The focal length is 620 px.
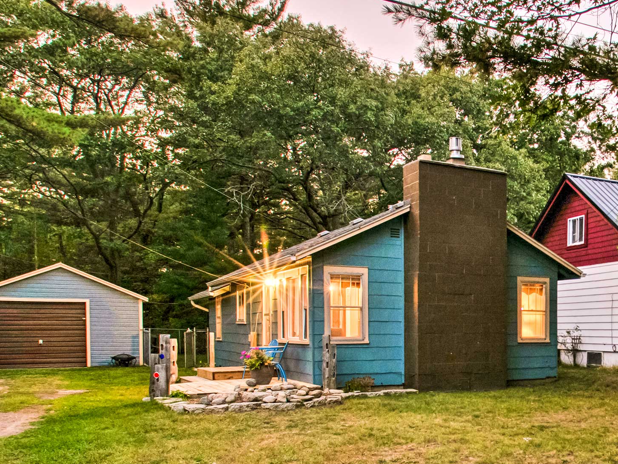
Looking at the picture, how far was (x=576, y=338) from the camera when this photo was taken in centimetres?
1753

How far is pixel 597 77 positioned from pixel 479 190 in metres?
4.46

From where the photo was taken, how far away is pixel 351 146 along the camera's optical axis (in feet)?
76.9

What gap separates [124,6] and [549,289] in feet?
62.6

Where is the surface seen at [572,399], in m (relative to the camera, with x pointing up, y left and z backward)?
(-2.95, -4.65, -9.95)

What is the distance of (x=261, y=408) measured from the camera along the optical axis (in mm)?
10257

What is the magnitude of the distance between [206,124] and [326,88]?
4908 mm

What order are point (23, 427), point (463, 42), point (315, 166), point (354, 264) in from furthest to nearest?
point (315, 166), point (354, 264), point (23, 427), point (463, 42)

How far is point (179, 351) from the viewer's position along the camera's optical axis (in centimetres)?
2585

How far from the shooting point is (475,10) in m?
7.86

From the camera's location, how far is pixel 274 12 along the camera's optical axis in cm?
2932

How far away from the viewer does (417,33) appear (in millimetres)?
8290

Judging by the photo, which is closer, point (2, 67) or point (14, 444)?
point (14, 444)

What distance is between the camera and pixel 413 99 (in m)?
23.9

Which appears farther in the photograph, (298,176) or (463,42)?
(298,176)

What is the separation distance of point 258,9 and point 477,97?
10745 mm

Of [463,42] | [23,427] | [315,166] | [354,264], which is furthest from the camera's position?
[315,166]

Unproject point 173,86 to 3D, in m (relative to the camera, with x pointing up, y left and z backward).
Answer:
(5.81, 4.93, -27.73)

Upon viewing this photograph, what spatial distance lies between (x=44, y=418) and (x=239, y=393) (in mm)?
2745

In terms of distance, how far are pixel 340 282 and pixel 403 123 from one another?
12.5m

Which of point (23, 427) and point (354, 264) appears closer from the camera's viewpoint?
point (23, 427)

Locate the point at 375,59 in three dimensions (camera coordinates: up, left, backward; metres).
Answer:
(6.92, -2.97, -25.49)

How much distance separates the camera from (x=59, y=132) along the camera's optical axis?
15800 millimetres
